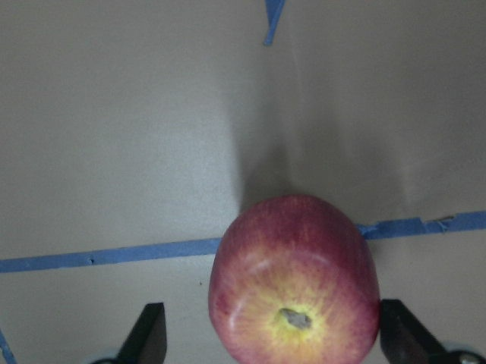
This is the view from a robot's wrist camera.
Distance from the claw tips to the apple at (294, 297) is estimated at 3.6 cm.
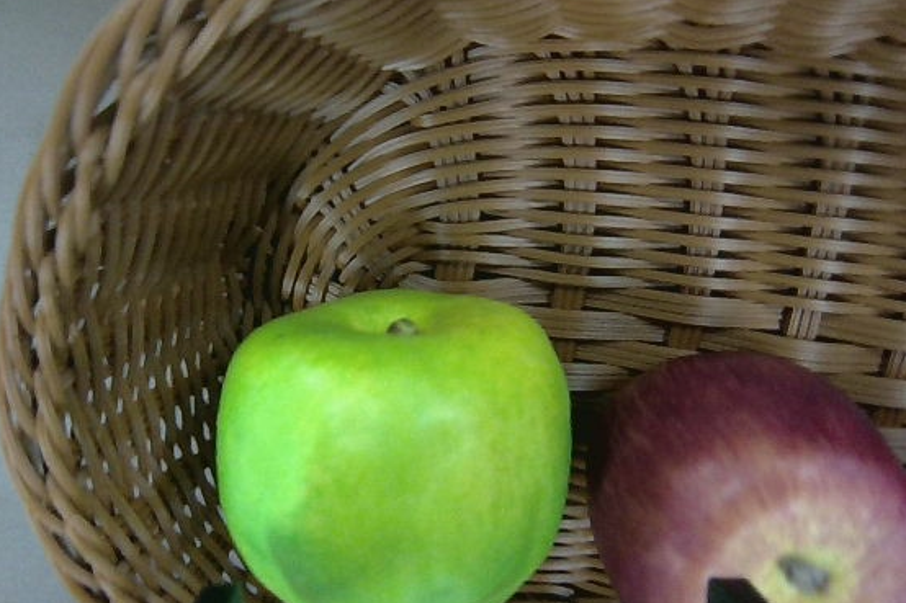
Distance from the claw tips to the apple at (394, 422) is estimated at 4.1 cm.
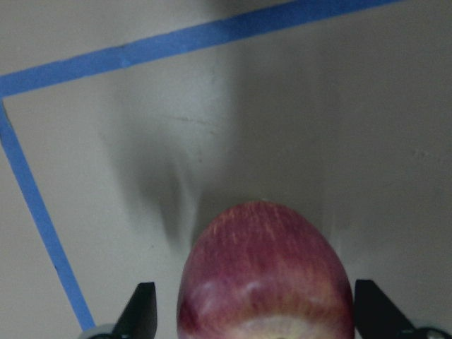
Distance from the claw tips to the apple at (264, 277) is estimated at 4.7 cm.
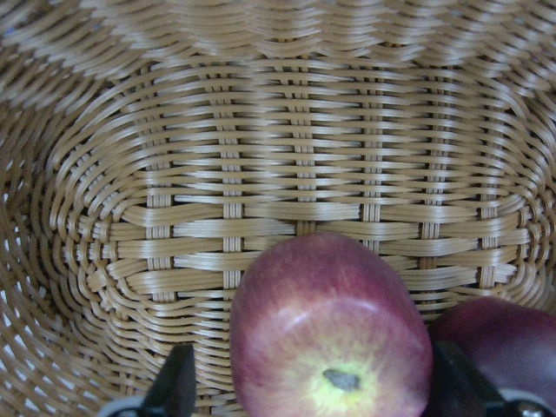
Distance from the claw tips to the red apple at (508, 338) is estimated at 8.2 cm.
